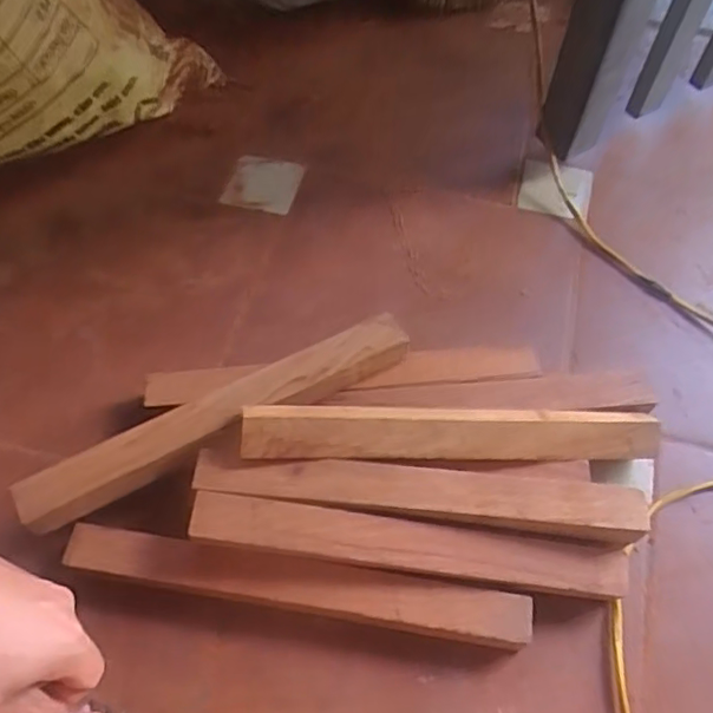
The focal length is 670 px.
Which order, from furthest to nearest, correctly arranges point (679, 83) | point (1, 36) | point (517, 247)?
point (679, 83) → point (517, 247) → point (1, 36)

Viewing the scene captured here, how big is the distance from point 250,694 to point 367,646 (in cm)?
8.7

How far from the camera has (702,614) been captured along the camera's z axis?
509 mm

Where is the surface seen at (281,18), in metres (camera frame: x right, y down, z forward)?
(-0.100, -0.452, 0.896)

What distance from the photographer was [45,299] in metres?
0.638

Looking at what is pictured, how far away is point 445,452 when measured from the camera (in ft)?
1.693

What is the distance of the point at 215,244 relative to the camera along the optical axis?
2.224ft

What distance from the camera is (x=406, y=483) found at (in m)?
0.488

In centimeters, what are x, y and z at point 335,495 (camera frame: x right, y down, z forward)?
(-1.5, 9.9, 48.1)

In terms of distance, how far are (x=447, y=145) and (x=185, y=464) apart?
44.2 cm

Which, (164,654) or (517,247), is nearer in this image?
(164,654)

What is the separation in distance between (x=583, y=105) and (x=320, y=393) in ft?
1.263

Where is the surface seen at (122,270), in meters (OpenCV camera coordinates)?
(-0.228, -0.083, 0.653)

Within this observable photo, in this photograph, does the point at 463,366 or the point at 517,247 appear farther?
the point at 517,247

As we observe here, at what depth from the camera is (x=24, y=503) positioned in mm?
470

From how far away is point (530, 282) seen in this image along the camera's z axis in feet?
2.209

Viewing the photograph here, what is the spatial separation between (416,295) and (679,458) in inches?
10.90

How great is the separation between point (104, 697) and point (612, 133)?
0.752 meters

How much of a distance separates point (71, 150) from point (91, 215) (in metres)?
0.095

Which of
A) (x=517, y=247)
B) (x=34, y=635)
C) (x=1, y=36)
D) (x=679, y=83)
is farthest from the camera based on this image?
(x=679, y=83)

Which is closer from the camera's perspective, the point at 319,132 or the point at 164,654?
the point at 164,654

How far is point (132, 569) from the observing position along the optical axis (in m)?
0.480

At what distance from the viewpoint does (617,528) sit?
1.567ft
